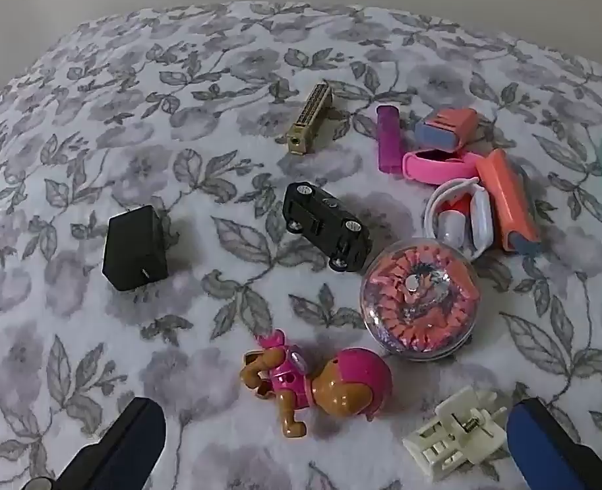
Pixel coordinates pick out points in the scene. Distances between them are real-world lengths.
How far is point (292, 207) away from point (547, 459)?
0.222m

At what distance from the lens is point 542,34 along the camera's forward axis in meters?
0.431

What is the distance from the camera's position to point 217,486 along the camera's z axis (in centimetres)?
19.3

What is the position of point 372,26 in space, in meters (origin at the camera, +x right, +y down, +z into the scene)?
(0.085, -0.279, 0.456)

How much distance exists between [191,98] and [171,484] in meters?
0.356

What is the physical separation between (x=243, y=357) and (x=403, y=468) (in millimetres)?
109

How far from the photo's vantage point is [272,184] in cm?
31.3

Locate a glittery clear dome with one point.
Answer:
(418, 300)

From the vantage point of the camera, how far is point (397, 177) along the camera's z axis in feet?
1.002

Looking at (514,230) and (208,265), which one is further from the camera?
(208,265)

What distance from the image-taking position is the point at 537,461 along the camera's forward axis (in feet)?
0.260

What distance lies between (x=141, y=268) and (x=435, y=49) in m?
0.391

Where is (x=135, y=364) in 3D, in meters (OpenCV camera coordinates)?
(-0.108, 0.074, 0.239)

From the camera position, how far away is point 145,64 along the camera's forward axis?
468 millimetres

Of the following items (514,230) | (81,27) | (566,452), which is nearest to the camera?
(566,452)

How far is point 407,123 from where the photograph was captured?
342 mm

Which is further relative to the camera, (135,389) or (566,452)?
(135,389)

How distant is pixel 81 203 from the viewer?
1.084 feet
